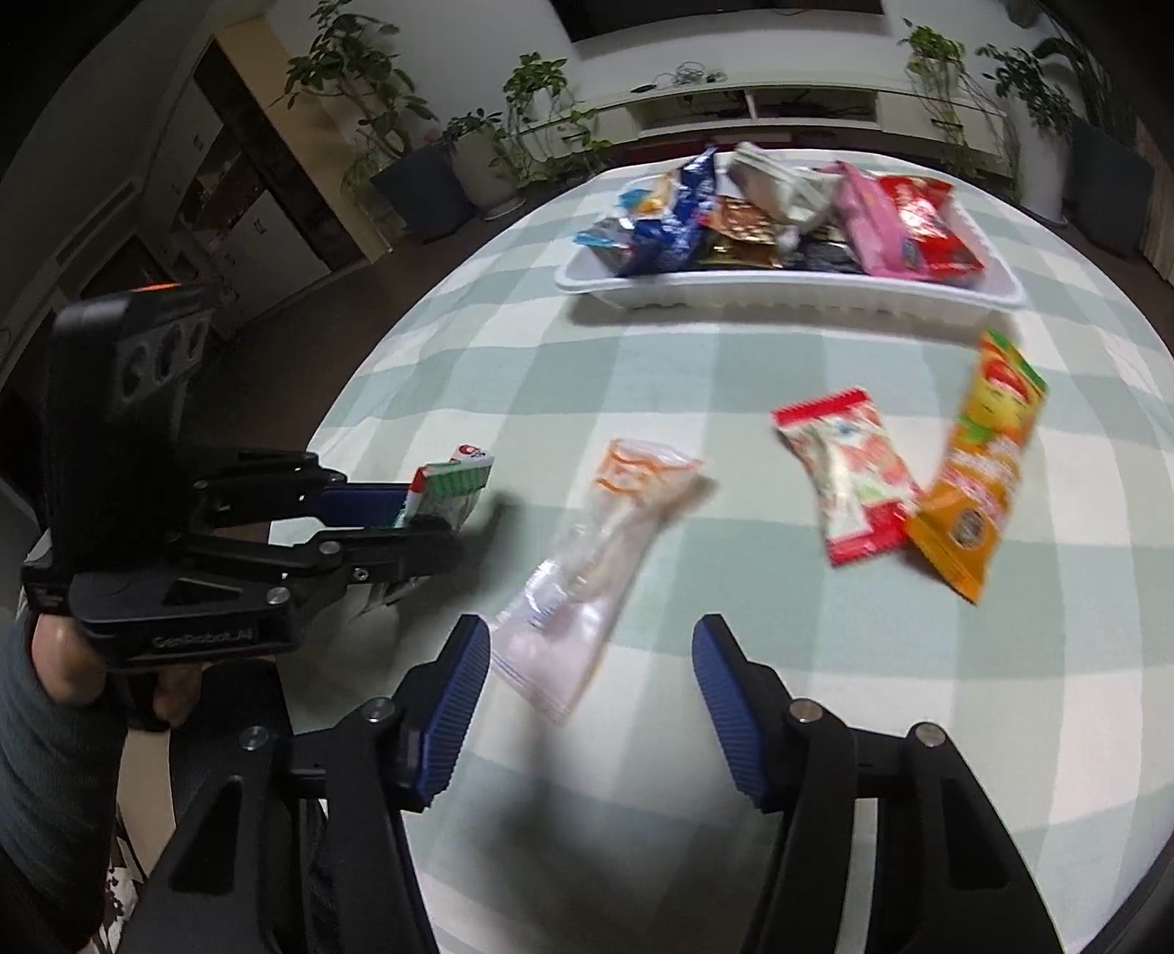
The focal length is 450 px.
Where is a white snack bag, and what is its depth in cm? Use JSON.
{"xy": [552, 630], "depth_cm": 15.2}
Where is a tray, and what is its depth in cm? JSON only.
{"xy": [690, 289], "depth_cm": 20.9}
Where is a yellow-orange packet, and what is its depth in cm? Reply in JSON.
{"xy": [960, 518], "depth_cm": 10.7}
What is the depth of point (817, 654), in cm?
11.8
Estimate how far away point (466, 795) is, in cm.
12.8
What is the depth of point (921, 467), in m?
0.13
